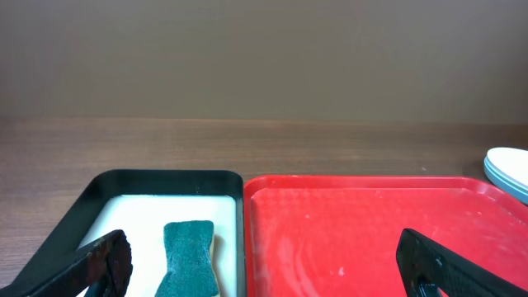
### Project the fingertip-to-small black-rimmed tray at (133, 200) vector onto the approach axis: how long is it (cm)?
about 21.5 centimeters

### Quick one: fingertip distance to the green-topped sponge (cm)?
about 17.5 centimeters

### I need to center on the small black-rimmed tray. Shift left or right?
left

